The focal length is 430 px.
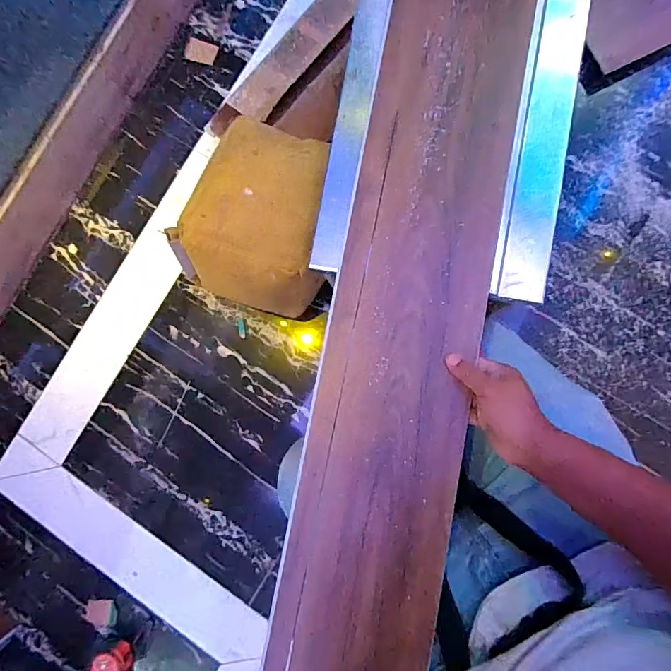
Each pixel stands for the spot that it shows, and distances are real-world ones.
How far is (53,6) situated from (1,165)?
0.273m

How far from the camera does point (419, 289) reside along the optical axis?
521 mm

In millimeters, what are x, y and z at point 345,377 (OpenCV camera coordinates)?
(13, 51, 521)

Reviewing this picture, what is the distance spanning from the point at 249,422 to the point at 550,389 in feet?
1.732

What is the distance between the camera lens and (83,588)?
84.5 cm

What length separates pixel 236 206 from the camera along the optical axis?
1.868 feet

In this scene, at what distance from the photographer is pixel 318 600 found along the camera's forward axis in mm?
493

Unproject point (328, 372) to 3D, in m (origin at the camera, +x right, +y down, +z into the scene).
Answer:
(-0.008, 0.046, 0.524)

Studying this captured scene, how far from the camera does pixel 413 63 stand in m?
0.541

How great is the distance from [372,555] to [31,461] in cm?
74.8

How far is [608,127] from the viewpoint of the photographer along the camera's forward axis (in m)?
0.769

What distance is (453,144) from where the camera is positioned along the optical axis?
1.747 feet

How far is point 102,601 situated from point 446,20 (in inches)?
45.20

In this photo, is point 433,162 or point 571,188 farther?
point 571,188

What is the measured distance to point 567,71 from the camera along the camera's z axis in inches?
20.78

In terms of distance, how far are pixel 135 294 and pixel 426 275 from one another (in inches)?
24.13

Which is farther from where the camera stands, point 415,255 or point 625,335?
point 625,335

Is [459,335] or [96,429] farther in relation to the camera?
[96,429]

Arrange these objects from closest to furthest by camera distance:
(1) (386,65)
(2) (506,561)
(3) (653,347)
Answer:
(2) (506,561) < (1) (386,65) < (3) (653,347)

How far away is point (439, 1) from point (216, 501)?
2.854 feet

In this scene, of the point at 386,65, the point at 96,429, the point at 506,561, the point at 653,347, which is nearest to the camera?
the point at 506,561

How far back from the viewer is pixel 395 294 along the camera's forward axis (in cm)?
52.4

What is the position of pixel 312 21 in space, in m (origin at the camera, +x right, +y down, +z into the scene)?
(-0.042, -0.568, 0.772)
